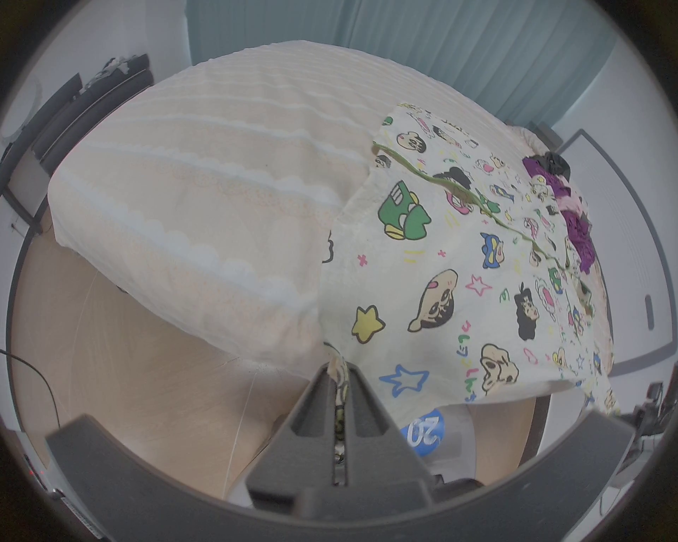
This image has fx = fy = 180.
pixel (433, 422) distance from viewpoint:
24.0 cm.
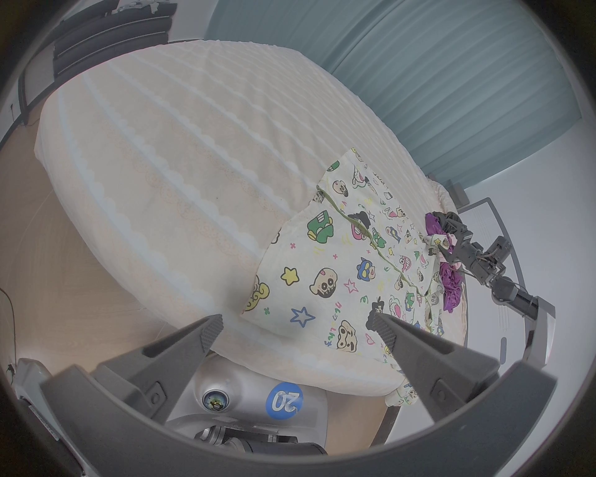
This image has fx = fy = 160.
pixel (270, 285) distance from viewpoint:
17.3 cm.
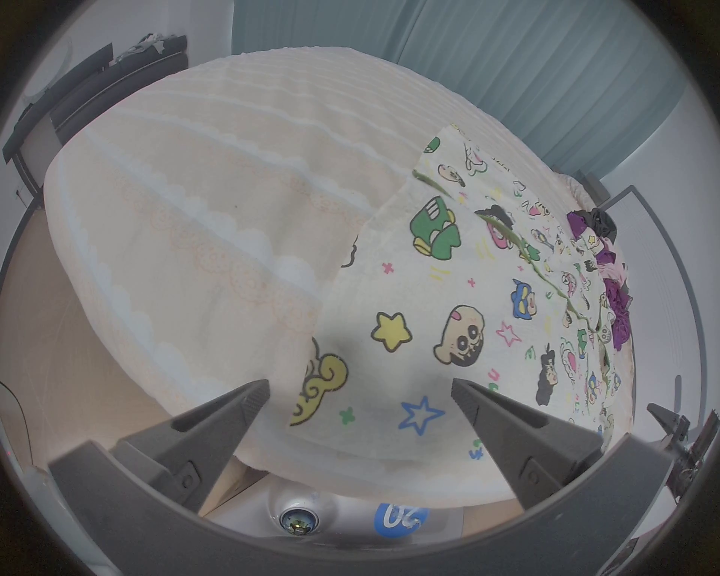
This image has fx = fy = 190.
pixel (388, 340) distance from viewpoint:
10.2 cm.
